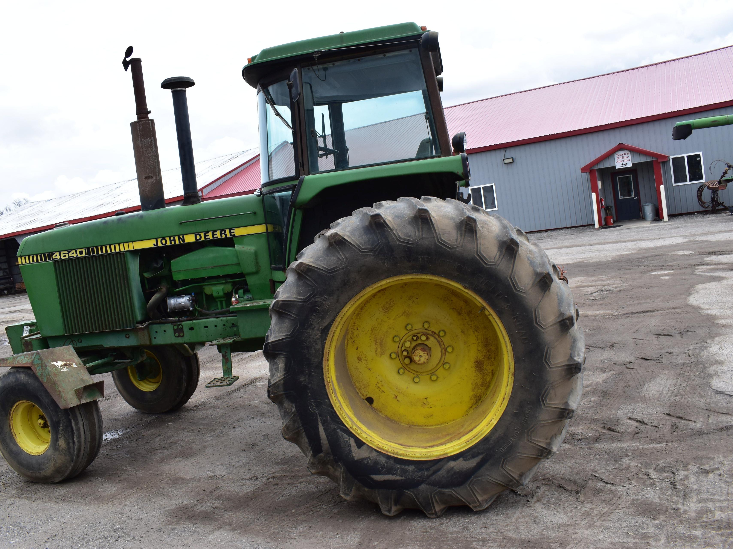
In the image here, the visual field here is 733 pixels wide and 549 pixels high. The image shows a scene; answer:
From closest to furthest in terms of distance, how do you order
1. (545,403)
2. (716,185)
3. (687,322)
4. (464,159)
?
(545,403)
(464,159)
(687,322)
(716,185)

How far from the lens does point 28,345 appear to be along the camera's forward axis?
4.28 metres

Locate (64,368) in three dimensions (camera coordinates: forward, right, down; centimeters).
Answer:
(369, -194, 60)

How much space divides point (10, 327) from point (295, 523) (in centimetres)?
300

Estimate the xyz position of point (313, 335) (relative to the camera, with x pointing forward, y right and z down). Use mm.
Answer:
(2651, -245, 280)

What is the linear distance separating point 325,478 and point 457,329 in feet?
3.94

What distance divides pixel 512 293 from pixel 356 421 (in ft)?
3.06

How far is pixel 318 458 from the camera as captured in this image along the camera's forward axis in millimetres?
2668

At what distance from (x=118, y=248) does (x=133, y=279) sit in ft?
0.81

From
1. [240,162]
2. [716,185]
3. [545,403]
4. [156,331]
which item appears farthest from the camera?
[240,162]

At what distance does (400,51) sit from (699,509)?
276 centimetres

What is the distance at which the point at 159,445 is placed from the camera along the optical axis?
14.2ft

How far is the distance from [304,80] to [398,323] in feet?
5.17

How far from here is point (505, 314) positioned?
8.42ft

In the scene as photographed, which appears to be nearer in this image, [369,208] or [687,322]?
[369,208]

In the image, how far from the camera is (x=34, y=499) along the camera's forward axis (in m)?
3.51

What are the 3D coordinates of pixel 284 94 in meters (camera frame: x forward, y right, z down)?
(3.58, -0.51, -1.11)

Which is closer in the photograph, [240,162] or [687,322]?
[687,322]

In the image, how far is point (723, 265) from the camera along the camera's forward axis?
29.8 feet

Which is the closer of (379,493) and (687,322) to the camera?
(379,493)

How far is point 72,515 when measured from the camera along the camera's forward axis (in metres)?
3.22

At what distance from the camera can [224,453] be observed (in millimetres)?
3975

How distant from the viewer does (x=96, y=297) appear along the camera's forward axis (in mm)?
4157
